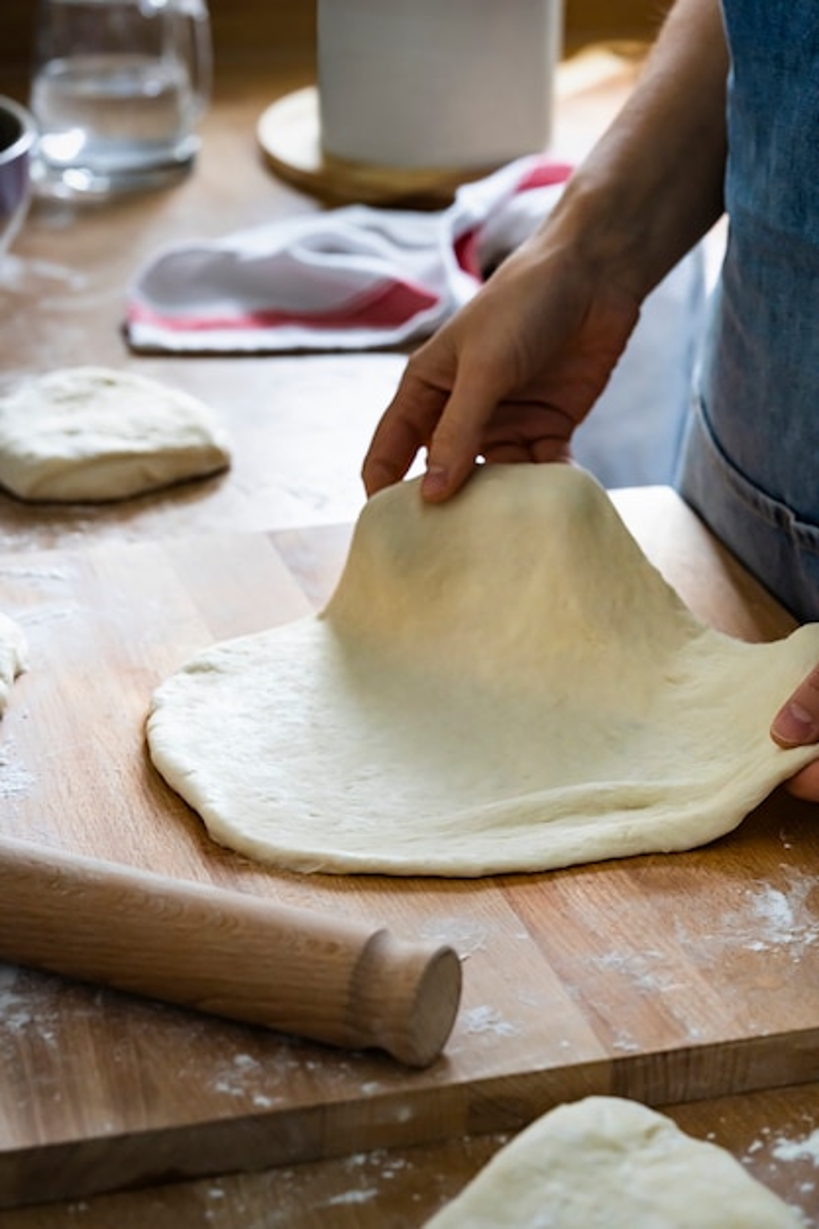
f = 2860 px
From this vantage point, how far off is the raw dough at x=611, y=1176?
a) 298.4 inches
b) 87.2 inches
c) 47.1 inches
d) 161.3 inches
c) 47.1 inches
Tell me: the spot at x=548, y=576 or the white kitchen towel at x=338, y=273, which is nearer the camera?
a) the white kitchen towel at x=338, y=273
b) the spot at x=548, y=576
b) the spot at x=548, y=576
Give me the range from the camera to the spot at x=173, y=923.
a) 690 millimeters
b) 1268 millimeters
b) 1268 millimeters
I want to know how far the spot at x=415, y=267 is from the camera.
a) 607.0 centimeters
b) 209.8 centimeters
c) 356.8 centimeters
b) 209.8 centimeters
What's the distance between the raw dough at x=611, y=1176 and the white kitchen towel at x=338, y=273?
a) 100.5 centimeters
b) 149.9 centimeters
a) 100.5 centimeters
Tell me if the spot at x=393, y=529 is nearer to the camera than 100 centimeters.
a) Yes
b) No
b) No
